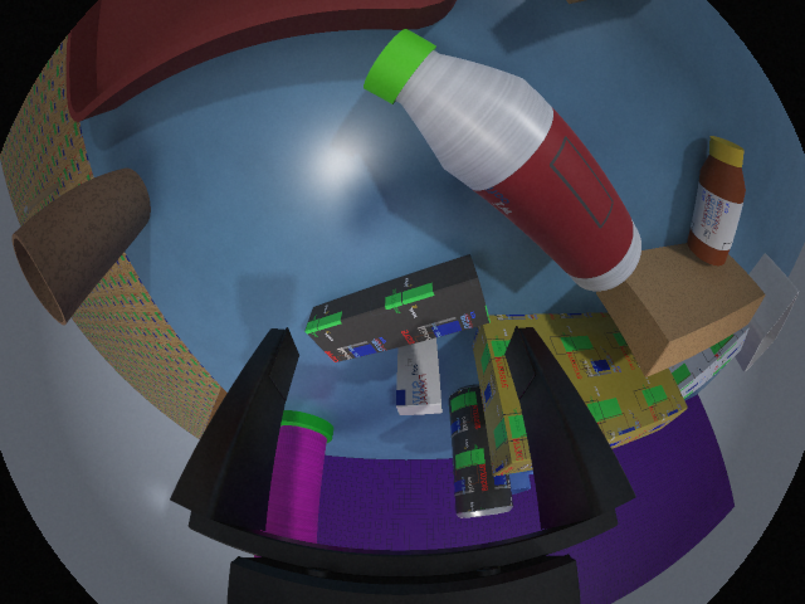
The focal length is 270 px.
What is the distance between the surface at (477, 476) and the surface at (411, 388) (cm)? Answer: 11.3cm
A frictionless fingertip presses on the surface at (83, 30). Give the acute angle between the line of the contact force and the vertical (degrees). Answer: 90 deg
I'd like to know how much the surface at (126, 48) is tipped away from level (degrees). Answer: 0 deg
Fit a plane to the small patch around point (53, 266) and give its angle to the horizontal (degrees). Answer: 90 deg
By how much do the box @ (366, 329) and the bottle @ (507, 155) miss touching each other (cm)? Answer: 3.5cm
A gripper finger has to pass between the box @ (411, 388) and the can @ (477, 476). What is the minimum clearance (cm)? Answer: 8.2cm
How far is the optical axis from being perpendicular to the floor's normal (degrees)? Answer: 48 deg
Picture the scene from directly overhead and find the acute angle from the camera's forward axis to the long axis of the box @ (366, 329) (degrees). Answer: 66 deg
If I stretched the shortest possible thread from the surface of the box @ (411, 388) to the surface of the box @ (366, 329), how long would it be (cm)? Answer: 1.0cm
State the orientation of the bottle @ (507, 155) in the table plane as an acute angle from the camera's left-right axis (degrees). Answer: 33 deg
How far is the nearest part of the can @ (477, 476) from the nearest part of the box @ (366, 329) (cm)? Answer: 11.3cm
